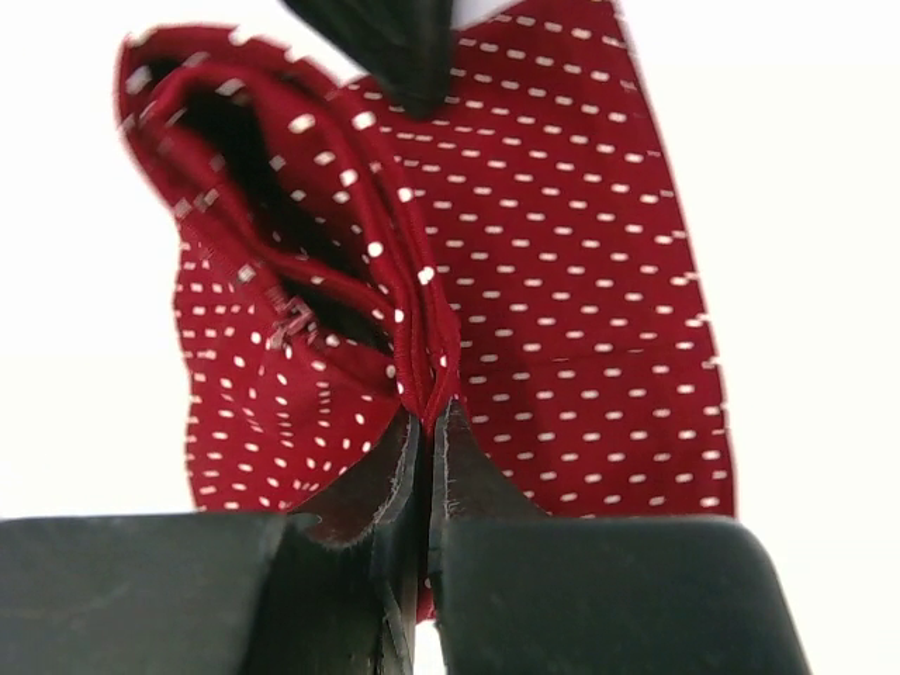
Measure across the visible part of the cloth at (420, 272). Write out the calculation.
True size ≈ 23.3 cm
Endpoints: (177, 290), (691, 252)
Size in the image = √((691 - 177)² + (290 - 252)²) = 515 px
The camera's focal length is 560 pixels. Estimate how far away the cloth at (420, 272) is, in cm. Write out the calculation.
Depth = focal length · true size / size in the image = 560 · 23.3 / 515 = 25.3 cm
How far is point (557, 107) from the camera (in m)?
0.228
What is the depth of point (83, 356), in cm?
31.3
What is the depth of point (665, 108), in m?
0.215
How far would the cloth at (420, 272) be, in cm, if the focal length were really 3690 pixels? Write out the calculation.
Depth = focal length · true size / size in the image = 3690 · 23.3 / 515 = 166.9 cm
